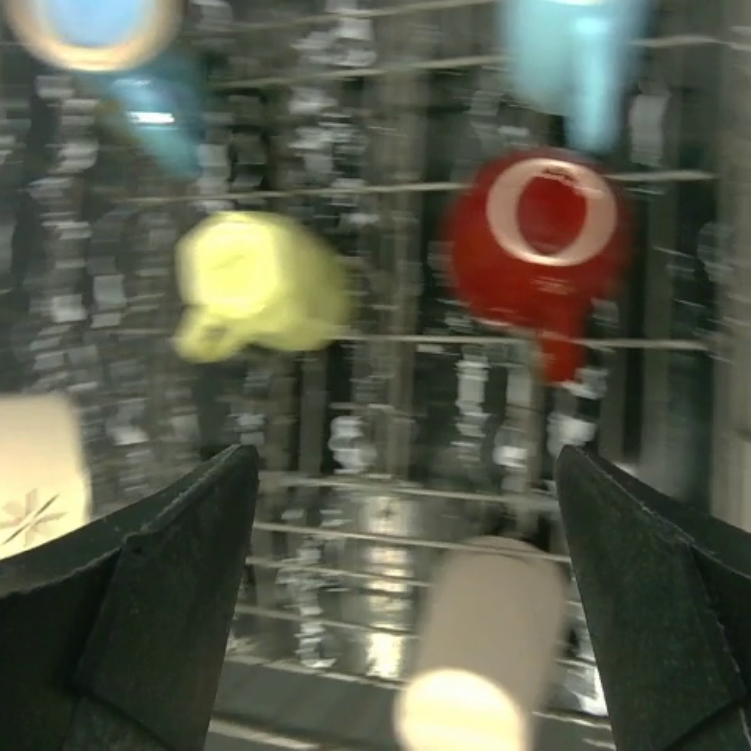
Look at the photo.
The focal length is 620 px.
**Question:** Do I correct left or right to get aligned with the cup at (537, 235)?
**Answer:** The cup at (537, 235)? right.

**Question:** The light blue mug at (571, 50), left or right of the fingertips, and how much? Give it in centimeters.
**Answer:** My estimate is 8.9 cm right.

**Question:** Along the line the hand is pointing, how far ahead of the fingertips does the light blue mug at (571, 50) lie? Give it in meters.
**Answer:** Close to 0.268 m.

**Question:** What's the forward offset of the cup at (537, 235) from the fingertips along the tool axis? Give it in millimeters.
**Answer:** 182 mm along the approach axis.

